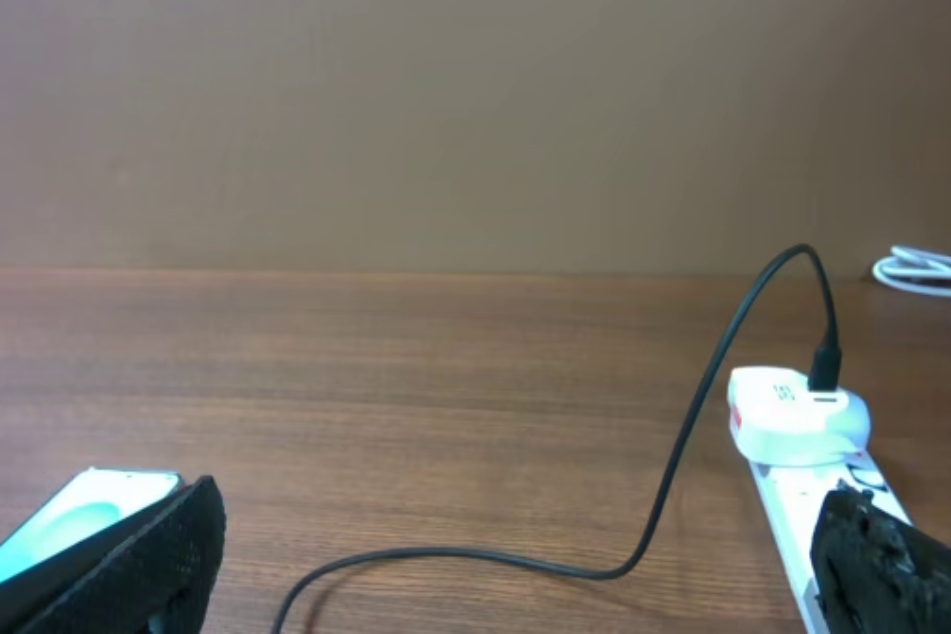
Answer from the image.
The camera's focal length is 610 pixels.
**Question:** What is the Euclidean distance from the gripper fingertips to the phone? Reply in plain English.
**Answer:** I'd put it at 35.6 cm.

